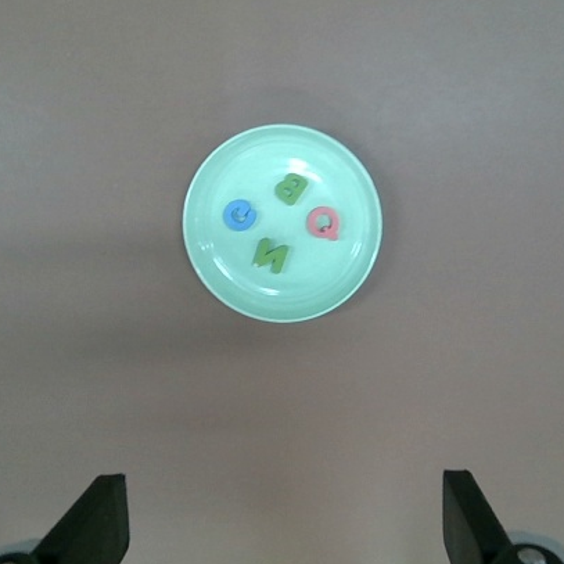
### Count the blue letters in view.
There is one blue letter.

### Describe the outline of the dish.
Round

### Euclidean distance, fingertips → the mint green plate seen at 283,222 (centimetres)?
Around 41.4 cm, I'd say.

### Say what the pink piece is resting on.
A mint green plate

